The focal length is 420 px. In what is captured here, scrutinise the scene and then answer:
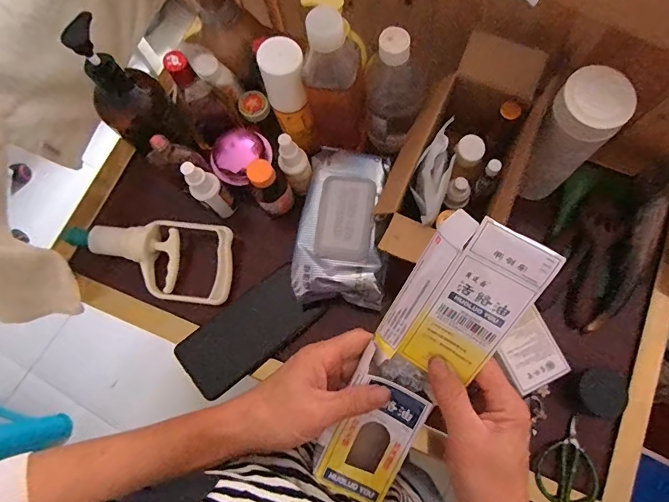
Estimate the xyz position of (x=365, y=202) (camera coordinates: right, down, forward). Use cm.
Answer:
(3.7, -5.6, 48.1)

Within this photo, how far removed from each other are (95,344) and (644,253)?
150.4 cm

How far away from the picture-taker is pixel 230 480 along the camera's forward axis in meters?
0.292

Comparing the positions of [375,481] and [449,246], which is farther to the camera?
[375,481]

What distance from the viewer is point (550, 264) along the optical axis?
25.1cm

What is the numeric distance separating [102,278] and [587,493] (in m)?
0.631

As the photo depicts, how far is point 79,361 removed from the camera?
1.414 metres

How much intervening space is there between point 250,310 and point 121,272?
7.11 inches

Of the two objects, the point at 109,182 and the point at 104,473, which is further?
the point at 109,182

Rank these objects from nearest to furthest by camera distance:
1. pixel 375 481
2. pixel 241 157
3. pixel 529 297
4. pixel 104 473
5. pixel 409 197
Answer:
pixel 529 297
pixel 104 473
pixel 375 481
pixel 409 197
pixel 241 157

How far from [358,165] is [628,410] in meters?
0.419

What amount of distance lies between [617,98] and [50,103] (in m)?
0.600

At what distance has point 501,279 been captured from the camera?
265mm

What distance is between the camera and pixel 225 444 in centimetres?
30.8

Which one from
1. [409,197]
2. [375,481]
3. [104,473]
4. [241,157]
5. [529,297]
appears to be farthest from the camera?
[241,157]

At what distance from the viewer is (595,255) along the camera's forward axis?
491 millimetres

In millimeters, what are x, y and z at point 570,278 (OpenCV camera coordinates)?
(295, 35, 499)

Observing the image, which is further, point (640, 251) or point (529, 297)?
point (640, 251)

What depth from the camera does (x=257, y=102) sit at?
0.570m

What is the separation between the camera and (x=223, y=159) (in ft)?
1.757

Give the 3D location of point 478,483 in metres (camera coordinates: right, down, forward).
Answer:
(0.096, 0.154, 0.271)

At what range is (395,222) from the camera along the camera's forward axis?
0.422 meters

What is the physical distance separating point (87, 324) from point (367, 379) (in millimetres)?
1355
